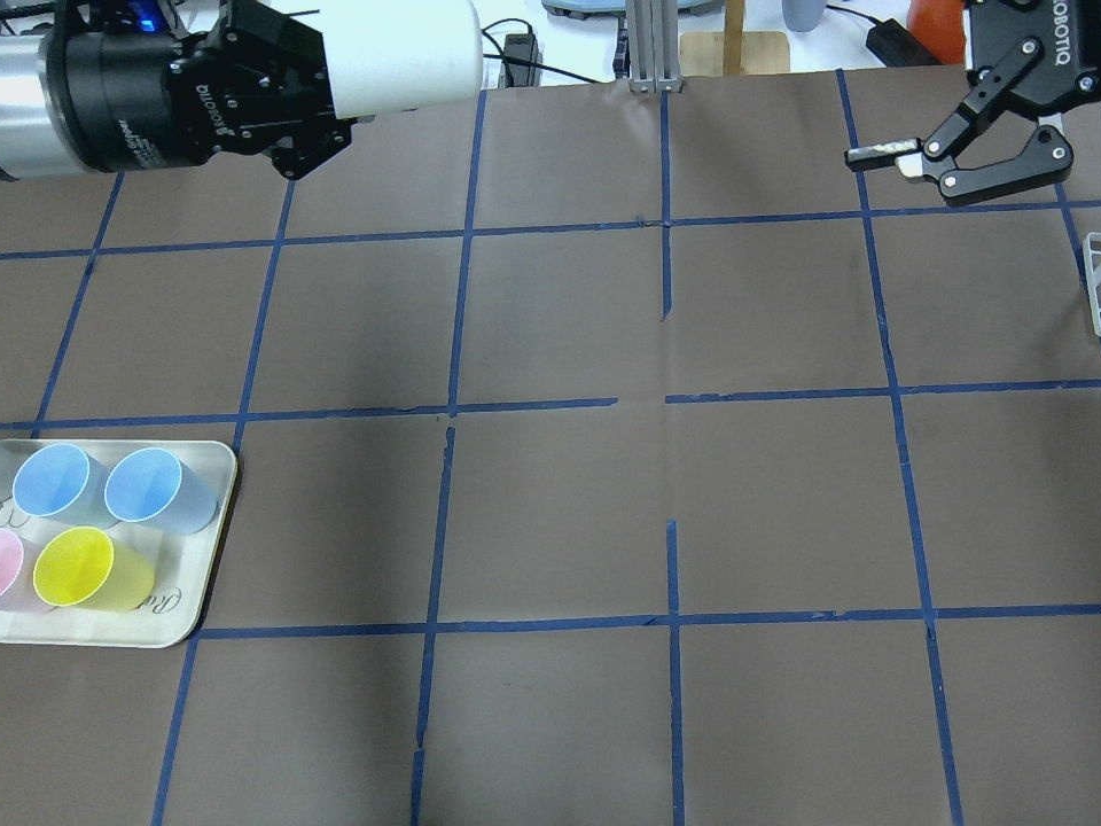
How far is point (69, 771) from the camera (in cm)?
75.8
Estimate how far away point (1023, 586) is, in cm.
77.6
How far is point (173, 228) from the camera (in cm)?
102.3
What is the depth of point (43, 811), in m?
0.744
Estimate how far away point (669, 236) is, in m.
0.974
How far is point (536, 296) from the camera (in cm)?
94.6
